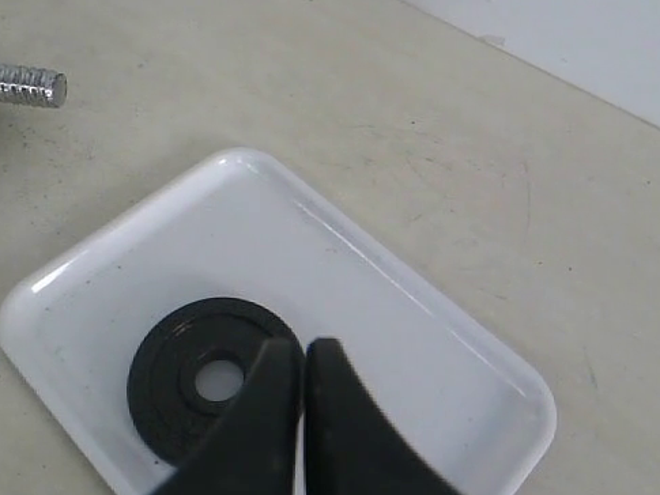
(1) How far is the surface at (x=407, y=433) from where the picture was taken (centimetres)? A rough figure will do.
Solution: 36 cm
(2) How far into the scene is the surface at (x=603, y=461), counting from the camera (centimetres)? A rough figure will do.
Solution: 36 cm
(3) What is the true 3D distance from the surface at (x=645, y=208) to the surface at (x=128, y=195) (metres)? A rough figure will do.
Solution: 0.35 m
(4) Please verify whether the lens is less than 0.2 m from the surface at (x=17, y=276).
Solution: nope
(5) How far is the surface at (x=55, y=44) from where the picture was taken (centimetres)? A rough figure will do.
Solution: 51 cm
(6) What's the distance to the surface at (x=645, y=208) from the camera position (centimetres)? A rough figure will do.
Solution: 46 cm
